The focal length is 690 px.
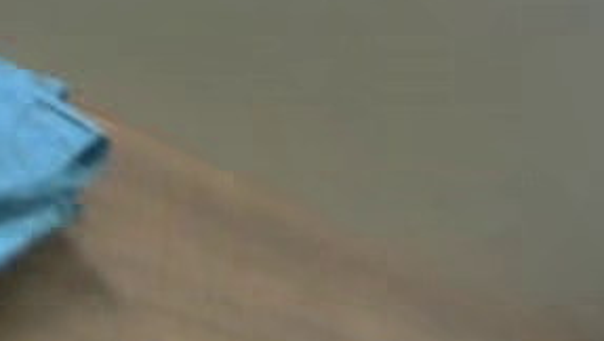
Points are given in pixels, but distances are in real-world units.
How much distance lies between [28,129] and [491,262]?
530mm

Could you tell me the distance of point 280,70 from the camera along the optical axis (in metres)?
0.610

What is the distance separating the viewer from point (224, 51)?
0.597 m

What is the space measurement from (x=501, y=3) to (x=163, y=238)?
0.347 meters

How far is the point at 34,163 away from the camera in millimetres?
352

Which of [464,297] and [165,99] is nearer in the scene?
[165,99]

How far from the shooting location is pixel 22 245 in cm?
35.4

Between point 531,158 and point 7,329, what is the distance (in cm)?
50.3

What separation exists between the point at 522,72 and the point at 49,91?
1.379ft

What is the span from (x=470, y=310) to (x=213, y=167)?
0.288 meters

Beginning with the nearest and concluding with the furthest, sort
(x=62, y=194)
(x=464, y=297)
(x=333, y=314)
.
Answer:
(x=62, y=194)
(x=333, y=314)
(x=464, y=297)

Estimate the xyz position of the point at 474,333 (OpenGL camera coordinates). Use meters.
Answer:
(0.159, -0.152, -0.656)

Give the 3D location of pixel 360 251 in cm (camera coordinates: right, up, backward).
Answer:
(5.5, -7.8, -67.2)

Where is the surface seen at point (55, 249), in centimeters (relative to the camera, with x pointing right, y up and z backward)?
(-16.4, -5.2, -44.6)

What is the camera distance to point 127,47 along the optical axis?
1.927 feet

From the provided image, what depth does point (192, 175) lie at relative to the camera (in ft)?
2.038

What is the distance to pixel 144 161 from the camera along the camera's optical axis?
1.961 feet

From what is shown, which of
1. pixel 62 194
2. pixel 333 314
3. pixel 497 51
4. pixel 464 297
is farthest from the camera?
pixel 464 297

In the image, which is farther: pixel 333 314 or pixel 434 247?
pixel 434 247

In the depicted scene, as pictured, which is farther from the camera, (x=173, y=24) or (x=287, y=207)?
(x=287, y=207)

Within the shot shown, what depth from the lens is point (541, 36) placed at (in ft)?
2.004

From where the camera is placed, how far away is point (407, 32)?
23.65 inches

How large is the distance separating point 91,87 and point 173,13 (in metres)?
0.104
